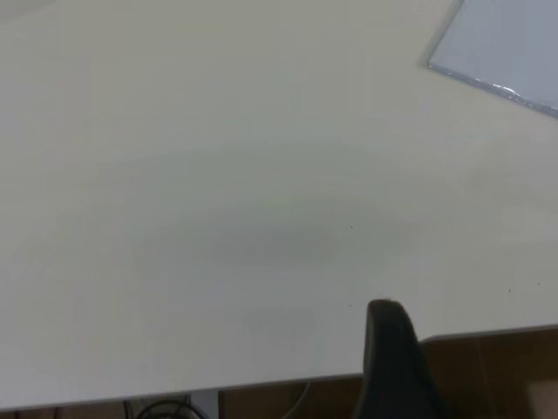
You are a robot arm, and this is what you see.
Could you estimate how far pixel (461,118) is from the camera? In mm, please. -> 554 mm
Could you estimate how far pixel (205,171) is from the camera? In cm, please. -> 54 cm
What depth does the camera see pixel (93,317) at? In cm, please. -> 48 cm
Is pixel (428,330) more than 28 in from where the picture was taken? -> no
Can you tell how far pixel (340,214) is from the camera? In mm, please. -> 517 mm
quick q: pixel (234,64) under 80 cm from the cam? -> yes
